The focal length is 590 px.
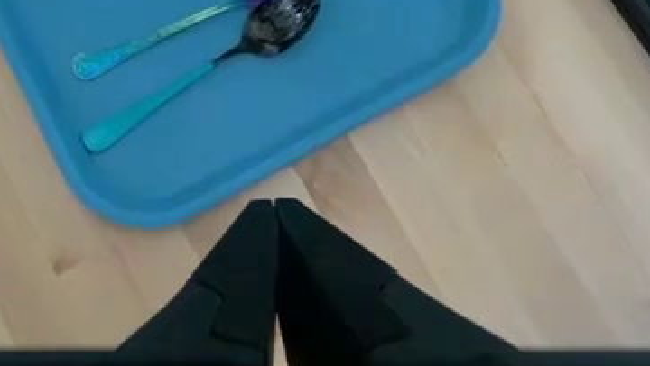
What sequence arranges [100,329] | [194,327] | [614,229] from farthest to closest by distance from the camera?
[614,229]
[100,329]
[194,327]

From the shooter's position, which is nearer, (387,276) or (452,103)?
(387,276)

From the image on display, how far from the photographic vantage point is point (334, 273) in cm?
7.8

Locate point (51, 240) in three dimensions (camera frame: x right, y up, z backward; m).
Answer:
(-0.196, -0.042, -0.399)

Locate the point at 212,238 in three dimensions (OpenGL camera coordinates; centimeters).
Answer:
(-8.2, -4.0, -41.9)

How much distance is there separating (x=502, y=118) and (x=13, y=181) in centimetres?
36.8

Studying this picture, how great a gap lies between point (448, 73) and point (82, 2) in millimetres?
282

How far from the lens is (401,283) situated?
0.074 metres

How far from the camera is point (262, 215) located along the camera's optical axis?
9.8 cm

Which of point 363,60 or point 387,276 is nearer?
point 387,276

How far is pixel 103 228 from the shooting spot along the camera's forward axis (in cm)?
40.7

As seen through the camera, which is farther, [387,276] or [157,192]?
[157,192]

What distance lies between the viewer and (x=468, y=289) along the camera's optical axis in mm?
446

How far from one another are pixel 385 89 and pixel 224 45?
125 mm

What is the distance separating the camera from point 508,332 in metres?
0.447

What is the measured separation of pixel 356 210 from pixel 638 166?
0.705 feet

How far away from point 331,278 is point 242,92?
1.213ft

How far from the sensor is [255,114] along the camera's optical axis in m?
0.432

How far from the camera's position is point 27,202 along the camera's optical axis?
0.399 metres

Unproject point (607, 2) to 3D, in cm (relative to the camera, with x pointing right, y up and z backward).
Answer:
(22.0, 14.4, -49.1)

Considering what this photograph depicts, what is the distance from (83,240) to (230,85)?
0.156 metres

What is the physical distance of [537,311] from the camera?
452 millimetres

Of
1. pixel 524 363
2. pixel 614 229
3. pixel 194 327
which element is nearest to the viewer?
pixel 524 363
